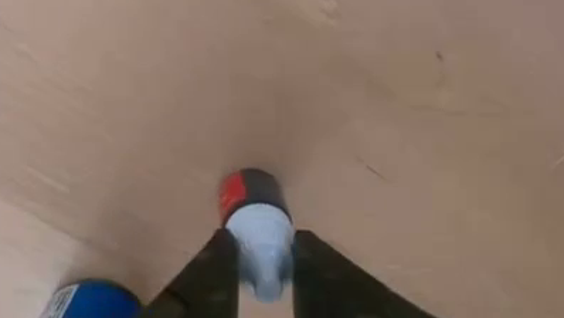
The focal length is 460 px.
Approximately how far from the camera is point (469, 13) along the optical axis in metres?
0.136

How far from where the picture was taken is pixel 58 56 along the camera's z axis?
127 millimetres

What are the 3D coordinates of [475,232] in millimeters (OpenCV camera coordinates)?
(63, 24, 159)

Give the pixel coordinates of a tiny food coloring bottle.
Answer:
(257,222)

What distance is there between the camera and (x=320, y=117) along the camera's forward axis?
0.463 feet

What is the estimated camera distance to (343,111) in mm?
141

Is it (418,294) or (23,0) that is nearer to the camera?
(23,0)

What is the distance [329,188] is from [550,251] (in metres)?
0.080

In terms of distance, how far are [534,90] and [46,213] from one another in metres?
0.156

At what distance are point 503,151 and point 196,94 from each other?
0.316 feet

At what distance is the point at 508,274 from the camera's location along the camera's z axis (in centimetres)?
16.6

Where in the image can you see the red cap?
(250, 188)

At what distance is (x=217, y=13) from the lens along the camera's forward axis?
0.128 m

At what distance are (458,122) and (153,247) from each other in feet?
0.341

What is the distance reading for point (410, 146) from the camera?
147mm

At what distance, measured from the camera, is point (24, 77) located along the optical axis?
0.418 ft

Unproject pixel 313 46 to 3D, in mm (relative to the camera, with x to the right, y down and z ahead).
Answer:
(9, -32, 134)

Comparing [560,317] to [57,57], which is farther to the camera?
[560,317]
